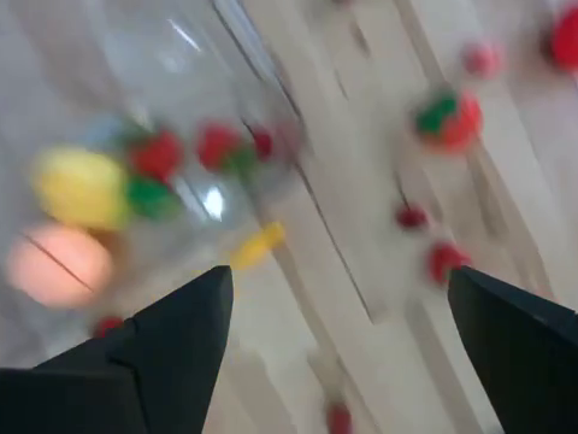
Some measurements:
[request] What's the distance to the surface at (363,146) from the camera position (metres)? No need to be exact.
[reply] 0.29
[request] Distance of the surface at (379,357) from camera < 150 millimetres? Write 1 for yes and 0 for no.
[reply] 0
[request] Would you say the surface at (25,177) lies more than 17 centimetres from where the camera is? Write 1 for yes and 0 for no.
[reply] 1
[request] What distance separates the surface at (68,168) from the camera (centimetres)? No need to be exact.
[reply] 25
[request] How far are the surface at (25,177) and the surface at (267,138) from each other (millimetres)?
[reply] 174
